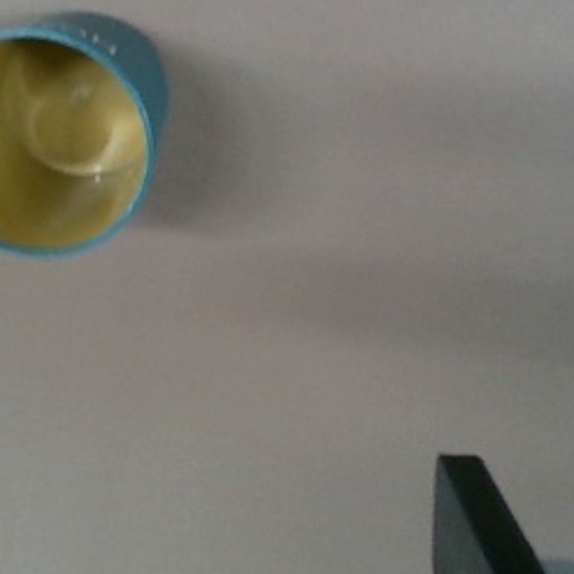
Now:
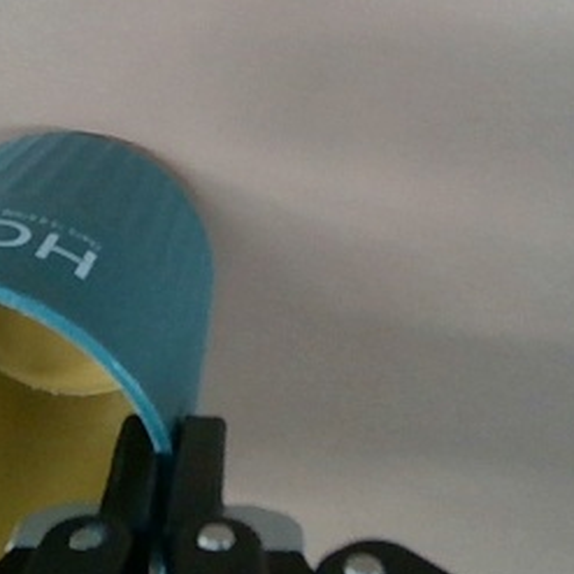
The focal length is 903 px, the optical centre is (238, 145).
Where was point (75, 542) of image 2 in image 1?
on the gripper
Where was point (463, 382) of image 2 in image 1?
[294, 160]
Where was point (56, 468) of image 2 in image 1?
[49, 196]
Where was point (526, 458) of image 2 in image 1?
[336, 209]
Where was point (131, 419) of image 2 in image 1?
on the gripper
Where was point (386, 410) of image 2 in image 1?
[249, 181]
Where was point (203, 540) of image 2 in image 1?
on the gripper
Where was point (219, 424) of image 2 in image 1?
on the gripper
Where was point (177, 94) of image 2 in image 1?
out of view
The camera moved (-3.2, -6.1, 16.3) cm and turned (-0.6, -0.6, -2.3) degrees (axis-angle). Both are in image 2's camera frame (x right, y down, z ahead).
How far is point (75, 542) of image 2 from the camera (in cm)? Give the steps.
In image 1: it moves with the camera, so can't triangulate
Depth by eye: about 11.6 cm
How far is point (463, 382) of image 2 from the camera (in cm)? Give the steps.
In image 1: (294, 160)
Lens distortion: small
Corrected for the turn = (294, 160) rotated by (0.6, 0.6, 2.3) degrees = (303, 153)
Parallax in y = 153 - 382 = -229 px
Pixels from centre = 153 - 145 = 8 px
Depth = (focal length * move down - pixels from centre * move ahead) / parallax = (903 * (-6.1) - 8 * 16.3) / (-229) = (-5508.3 - 130.4) / (-229) = -5638.7 / (-229) = 24.6 cm
